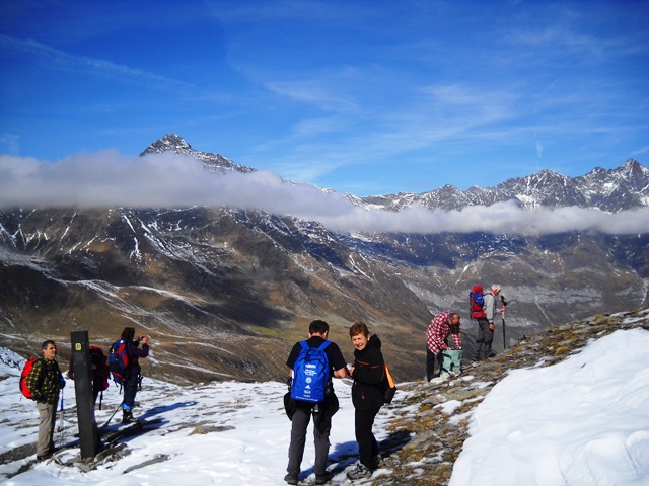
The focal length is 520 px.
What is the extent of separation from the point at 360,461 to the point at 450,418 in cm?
338

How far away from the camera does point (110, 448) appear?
14.5m

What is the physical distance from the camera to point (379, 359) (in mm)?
10742

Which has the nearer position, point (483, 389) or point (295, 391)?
point (295, 391)

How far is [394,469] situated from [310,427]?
5752 mm

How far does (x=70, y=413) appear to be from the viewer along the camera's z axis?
67.9ft

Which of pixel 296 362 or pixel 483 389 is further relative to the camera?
pixel 483 389

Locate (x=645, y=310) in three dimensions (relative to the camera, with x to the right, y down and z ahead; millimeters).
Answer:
(11560, 2429, 18594)

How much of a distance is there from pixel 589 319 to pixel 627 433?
47.0ft

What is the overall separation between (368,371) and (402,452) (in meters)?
2.59

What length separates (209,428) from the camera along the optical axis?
16578 millimetres

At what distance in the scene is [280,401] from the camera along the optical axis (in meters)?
23.3

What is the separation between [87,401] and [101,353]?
2464 mm

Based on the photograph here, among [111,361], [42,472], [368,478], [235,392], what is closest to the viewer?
[368,478]

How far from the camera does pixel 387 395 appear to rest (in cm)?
1079

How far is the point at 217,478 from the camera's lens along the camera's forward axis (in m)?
11.6

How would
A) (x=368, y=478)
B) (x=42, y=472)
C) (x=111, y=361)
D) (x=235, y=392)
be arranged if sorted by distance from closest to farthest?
(x=368, y=478), (x=42, y=472), (x=111, y=361), (x=235, y=392)

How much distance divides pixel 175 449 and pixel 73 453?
314cm

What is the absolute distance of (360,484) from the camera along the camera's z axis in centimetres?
1056

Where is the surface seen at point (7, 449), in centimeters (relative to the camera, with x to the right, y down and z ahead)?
(-962, 626, 1566)

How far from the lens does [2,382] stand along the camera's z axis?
26.3m

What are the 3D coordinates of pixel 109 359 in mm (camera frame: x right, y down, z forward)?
(-7527, 4091, 18031)

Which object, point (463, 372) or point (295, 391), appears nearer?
point (295, 391)
